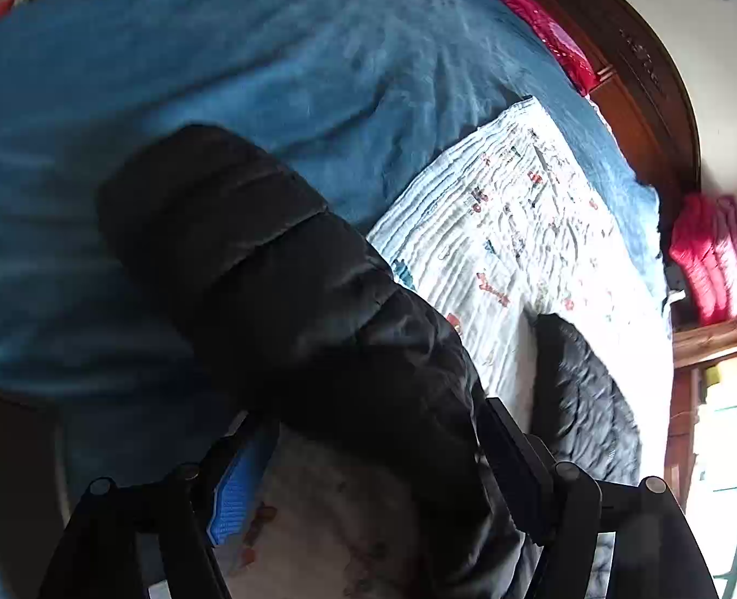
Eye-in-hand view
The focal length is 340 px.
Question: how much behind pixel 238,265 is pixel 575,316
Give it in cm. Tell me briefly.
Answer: by 31.5 cm

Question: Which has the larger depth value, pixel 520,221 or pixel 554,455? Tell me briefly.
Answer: I'd go with pixel 520,221.

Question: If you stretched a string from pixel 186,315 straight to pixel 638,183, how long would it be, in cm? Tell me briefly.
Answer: Estimated: 175.6 cm.

